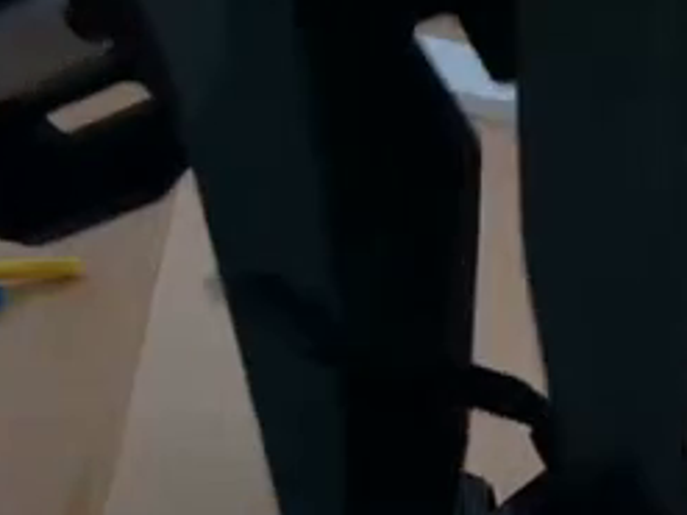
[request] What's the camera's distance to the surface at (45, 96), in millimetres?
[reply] Estimated at 143 millimetres.
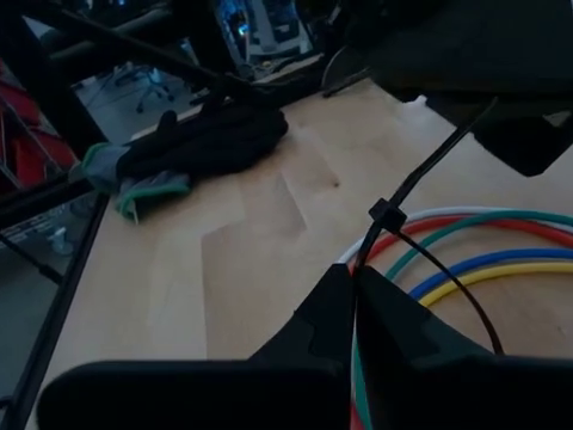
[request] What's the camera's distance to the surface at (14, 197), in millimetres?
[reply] Estimated at 568 millimetres.
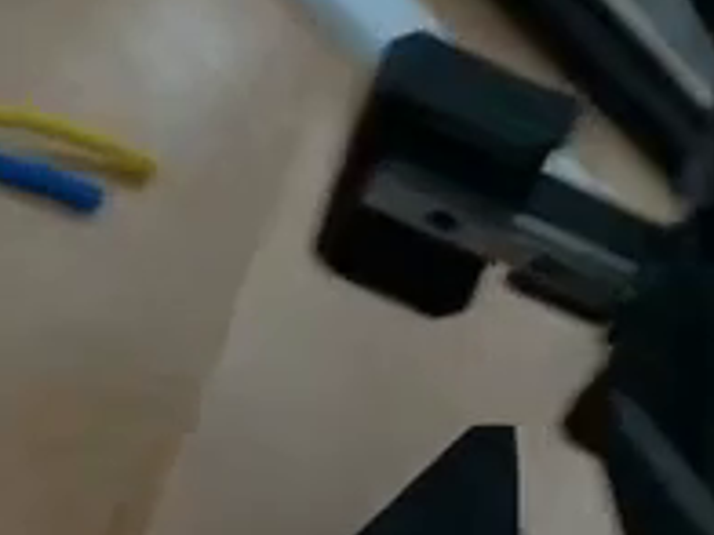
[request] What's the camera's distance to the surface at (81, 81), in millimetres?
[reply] Estimated at 276 millimetres.
